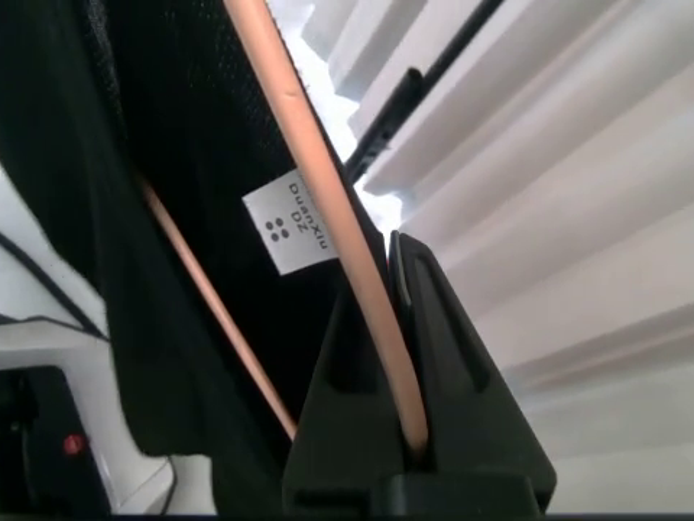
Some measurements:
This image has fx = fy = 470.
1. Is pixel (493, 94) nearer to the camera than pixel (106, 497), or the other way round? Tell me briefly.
Closer: pixel (106, 497)
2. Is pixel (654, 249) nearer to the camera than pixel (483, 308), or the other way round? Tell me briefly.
Closer: pixel (654, 249)
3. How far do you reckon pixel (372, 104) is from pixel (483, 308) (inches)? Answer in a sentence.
I'd say 27.3 inches.
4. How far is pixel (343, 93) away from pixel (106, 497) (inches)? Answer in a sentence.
It's about 50.2 inches.
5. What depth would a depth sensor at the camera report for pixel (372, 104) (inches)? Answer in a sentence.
I'd estimate 55.9 inches.
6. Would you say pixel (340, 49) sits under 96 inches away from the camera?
Yes.
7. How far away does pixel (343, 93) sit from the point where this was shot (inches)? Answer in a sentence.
It's 60.3 inches away.
